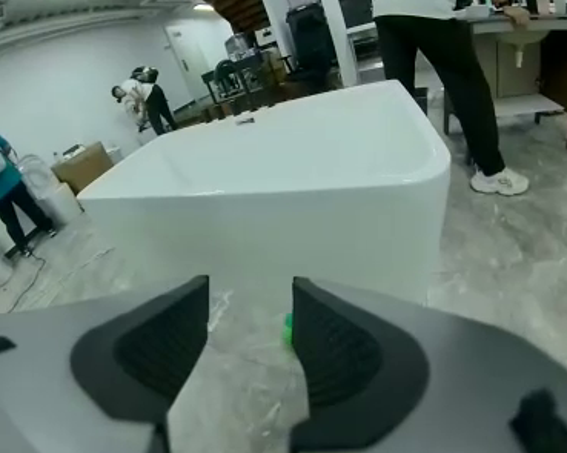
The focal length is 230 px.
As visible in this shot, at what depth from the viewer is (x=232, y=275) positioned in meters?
0.788

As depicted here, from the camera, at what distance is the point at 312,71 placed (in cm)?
262.0

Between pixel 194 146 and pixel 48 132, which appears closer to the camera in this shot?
pixel 194 146

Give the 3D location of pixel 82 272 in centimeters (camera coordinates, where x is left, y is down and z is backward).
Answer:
(143.9, 42.8, -137.5)

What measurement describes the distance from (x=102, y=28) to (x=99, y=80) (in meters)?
1.066

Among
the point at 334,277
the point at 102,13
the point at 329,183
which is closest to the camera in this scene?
the point at 329,183

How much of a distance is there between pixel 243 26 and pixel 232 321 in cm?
562.5

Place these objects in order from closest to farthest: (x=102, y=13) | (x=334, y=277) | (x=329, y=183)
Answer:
1. (x=329, y=183)
2. (x=334, y=277)
3. (x=102, y=13)

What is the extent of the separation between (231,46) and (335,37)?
2.362 metres

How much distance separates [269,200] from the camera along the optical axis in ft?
1.599

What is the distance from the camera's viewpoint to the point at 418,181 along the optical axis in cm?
37.4

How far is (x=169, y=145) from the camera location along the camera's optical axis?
4.253ft

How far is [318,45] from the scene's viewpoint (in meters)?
2.485

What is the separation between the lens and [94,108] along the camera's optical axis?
263.2 centimetres

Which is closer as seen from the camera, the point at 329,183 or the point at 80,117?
the point at 329,183

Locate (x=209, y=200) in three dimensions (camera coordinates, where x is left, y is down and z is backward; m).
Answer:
(0.178, -0.059, -0.543)

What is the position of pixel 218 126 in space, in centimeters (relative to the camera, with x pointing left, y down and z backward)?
(33.9, -52.3, -111.7)

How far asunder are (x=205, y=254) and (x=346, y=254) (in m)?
0.442

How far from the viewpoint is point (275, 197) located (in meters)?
0.476

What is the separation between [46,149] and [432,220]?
4008mm

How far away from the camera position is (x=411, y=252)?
496 millimetres

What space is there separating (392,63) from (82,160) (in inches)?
124.50

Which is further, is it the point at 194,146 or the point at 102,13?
the point at 102,13
